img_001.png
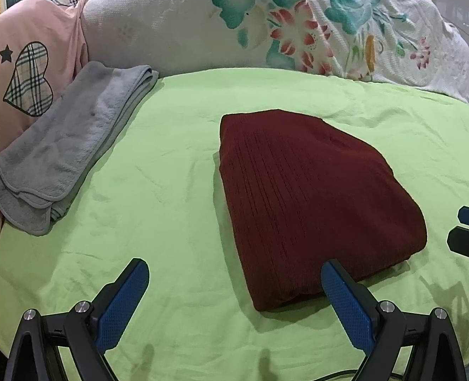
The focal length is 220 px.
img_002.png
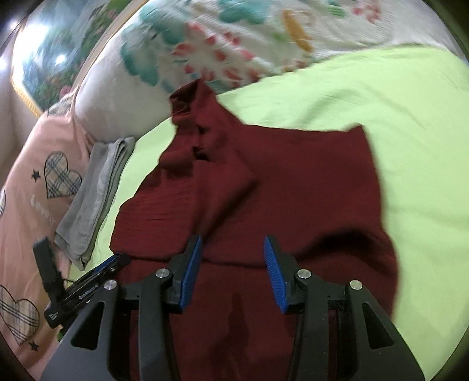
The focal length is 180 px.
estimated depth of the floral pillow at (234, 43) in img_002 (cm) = 32
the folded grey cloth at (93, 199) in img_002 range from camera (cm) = 50
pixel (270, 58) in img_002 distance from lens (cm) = 34
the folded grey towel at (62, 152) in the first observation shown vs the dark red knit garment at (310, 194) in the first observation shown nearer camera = dark red knit garment
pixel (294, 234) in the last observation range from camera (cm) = 18
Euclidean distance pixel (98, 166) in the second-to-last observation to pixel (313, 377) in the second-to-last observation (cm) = 45
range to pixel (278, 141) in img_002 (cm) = 26
